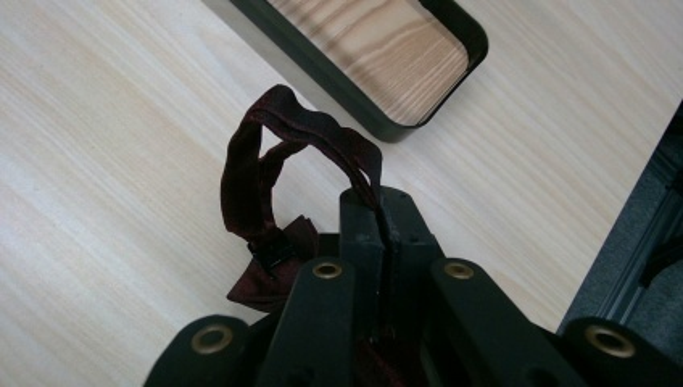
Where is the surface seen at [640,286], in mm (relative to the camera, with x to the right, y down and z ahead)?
(868, 270, 1007)

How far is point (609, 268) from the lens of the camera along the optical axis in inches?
39.21

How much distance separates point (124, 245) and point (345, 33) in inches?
7.21

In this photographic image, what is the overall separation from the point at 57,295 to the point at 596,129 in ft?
1.213

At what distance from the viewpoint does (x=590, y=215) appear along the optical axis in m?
0.254

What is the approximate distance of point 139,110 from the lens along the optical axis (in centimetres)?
20.0

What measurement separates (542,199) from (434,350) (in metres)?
0.216

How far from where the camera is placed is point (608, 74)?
11.23 inches

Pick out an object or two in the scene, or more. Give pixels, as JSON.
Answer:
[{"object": "dark red bow tie", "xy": [250, 165]}]

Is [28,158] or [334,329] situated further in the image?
[28,158]

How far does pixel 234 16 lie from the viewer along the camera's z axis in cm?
22.4

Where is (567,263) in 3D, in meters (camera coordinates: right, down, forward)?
(0.158, 0.049, 0.241)

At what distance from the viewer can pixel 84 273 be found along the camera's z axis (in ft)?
0.588

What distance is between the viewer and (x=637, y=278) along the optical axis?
1010mm

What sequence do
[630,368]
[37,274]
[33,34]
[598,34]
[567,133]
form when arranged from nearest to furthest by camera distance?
[630,368] < [37,274] < [33,34] < [567,133] < [598,34]

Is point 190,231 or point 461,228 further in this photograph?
point 461,228

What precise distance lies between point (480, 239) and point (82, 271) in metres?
0.231

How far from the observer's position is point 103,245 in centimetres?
18.3
